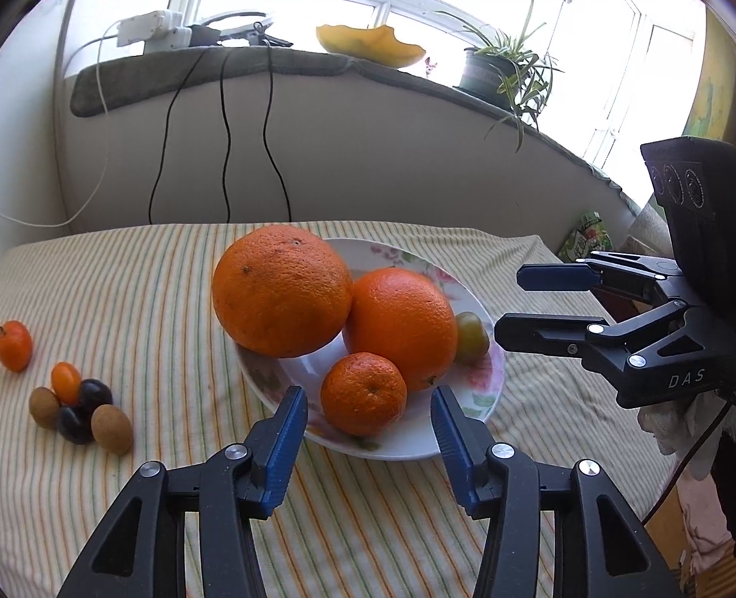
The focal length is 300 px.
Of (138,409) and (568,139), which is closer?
(138,409)

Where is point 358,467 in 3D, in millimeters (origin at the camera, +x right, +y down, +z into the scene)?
(-5, 90, 145)

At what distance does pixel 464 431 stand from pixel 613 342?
7.8 centimetres

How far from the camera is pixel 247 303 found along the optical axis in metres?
0.12

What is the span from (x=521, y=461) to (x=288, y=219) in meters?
0.50

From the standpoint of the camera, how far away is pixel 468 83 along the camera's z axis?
0.47 metres

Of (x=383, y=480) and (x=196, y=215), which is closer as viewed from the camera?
(x=383, y=480)

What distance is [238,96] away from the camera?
313mm

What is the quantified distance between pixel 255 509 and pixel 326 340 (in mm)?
90

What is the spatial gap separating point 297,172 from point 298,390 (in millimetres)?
405

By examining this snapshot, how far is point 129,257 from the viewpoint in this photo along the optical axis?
0.21m

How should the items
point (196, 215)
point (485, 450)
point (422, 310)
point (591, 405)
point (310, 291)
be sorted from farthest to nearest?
1. point (196, 215)
2. point (591, 405)
3. point (422, 310)
4. point (310, 291)
5. point (485, 450)

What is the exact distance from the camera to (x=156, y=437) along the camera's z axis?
12.4 centimetres

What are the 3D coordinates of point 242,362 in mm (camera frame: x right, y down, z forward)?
(-63, 31, 141)

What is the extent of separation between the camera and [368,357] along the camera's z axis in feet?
0.44

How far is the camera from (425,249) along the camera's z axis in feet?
1.11

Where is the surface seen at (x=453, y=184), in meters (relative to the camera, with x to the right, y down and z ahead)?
(0.161, -0.220, 0.537)

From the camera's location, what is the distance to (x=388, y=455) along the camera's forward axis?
0.12 metres

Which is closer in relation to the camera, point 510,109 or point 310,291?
point 310,291

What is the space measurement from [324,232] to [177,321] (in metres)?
0.18

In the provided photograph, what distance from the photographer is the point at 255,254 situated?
5.10 inches

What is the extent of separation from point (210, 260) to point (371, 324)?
0.17 metres

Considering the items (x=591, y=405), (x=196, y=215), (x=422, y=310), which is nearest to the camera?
(x=422, y=310)
